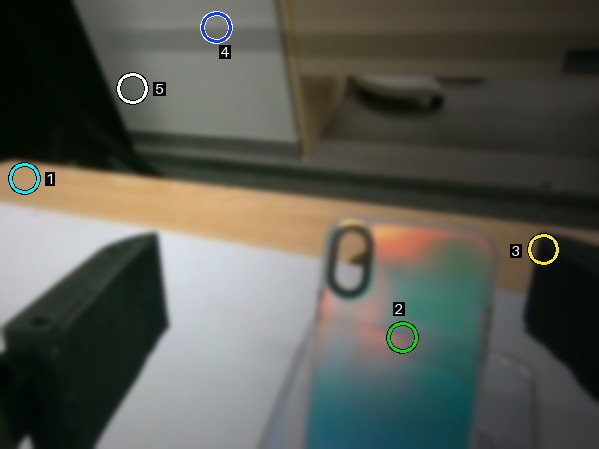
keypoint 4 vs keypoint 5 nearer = keypoint 4
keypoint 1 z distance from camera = 1.7 ft
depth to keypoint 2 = 0.6 ft
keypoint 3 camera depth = 0.3 ft
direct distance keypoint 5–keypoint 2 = 5.6 ft
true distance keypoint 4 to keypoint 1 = 3.2 ft
